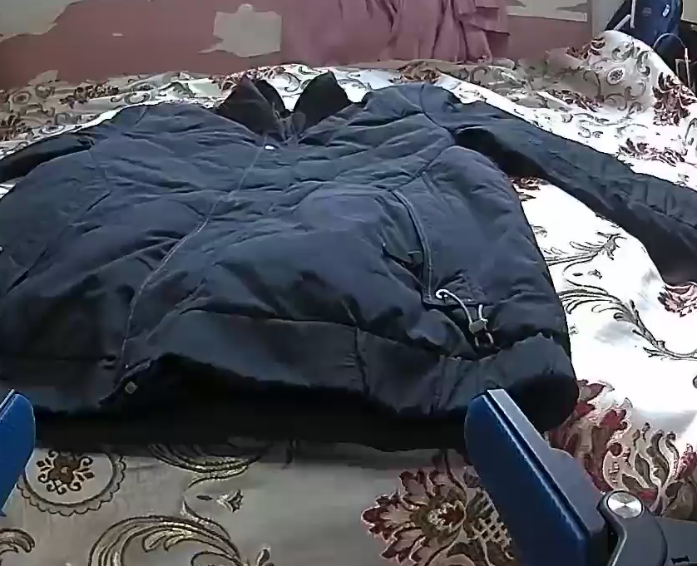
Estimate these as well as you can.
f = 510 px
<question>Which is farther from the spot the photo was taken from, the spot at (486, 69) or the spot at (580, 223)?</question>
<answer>spot at (486, 69)</answer>
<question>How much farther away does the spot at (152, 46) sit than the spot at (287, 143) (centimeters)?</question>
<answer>72.8</answer>
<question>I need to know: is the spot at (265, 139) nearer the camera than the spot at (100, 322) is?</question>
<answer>no</answer>
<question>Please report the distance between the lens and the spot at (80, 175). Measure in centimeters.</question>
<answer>49.1</answer>
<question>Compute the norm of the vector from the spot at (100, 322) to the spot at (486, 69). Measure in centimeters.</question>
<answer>117.9</answer>
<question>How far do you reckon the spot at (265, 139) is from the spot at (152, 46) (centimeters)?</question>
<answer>103.4</answer>
